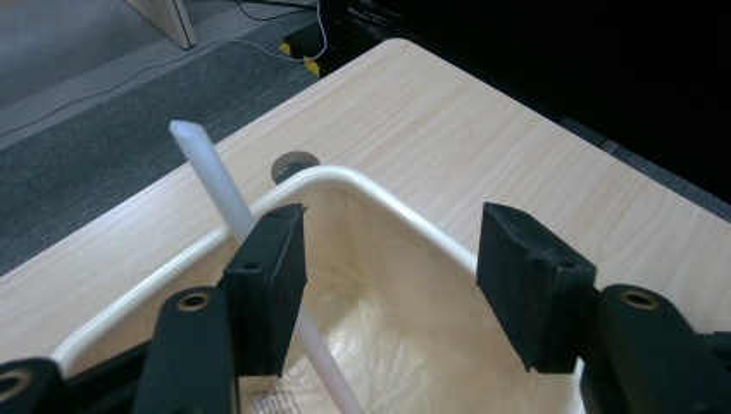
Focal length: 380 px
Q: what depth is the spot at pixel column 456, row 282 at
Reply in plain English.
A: I'd say 17.5 cm.
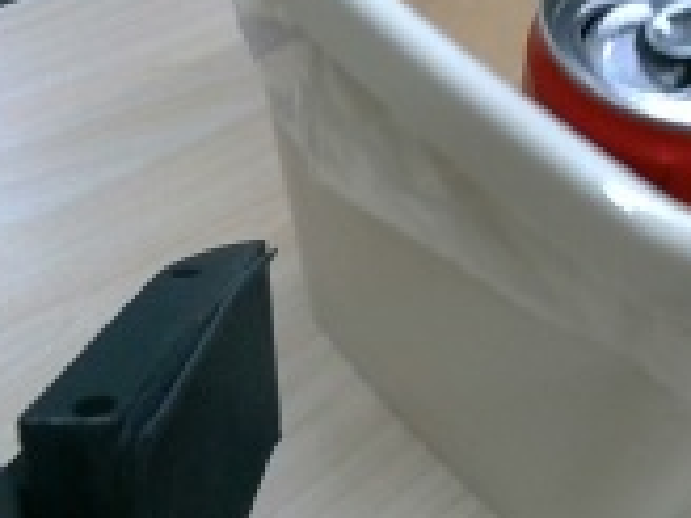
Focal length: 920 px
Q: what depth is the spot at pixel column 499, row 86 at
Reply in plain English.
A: I'd say 14.7 cm.
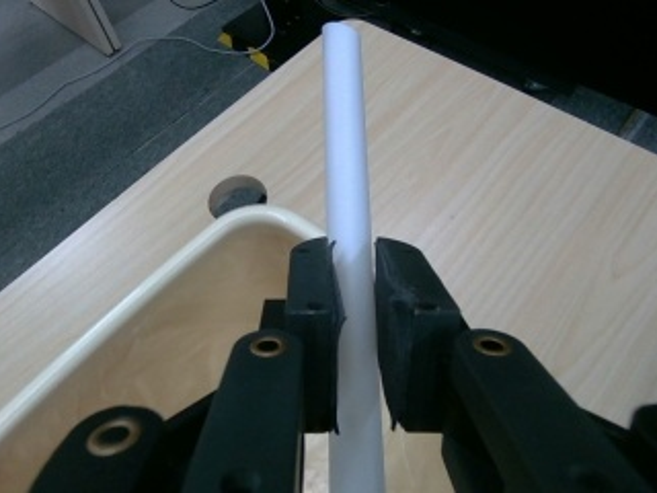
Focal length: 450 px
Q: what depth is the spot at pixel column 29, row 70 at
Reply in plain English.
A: I'd say 140.6 cm.
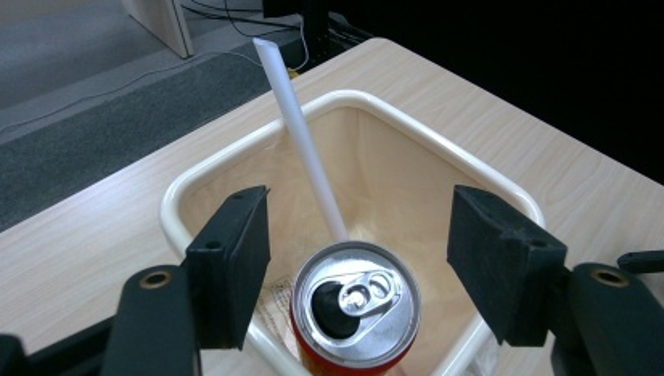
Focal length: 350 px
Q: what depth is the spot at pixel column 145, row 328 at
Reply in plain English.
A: I'd say 5.4 cm.
